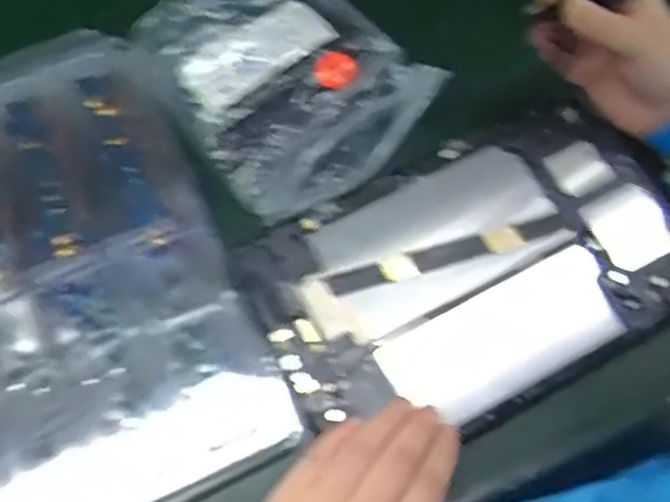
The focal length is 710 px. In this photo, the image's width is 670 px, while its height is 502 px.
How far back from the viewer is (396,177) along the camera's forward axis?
41.5cm

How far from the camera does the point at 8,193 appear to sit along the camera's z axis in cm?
40.9

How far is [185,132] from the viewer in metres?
0.442

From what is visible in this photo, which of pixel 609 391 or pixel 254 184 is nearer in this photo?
pixel 609 391

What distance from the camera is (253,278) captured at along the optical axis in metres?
0.394

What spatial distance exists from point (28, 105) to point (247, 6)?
15.2 centimetres

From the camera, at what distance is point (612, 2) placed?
0.378 m

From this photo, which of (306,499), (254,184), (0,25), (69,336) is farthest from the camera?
(0,25)

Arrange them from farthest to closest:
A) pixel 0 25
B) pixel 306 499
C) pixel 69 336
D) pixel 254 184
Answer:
pixel 0 25, pixel 254 184, pixel 69 336, pixel 306 499

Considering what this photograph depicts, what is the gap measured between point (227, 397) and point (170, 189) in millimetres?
342

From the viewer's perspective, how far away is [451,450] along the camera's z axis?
0.345 m

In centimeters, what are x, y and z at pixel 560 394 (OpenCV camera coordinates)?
(12.1, 7.7, 38.0)

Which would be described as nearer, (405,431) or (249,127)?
(405,431)

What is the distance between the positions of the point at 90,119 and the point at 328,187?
150mm

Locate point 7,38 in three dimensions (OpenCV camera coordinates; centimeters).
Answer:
(-59.4, -38.6, 128.8)

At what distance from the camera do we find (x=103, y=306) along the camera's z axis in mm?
385

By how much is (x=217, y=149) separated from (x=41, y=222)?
11.2 centimetres

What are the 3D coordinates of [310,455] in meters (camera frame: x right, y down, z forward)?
(-0.012, 0.099, 0.344)

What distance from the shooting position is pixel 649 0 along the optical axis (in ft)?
1.269

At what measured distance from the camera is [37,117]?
16.74 inches

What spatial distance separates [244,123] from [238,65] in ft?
0.125

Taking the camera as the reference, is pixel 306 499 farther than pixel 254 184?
No

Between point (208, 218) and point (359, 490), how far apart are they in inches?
7.01
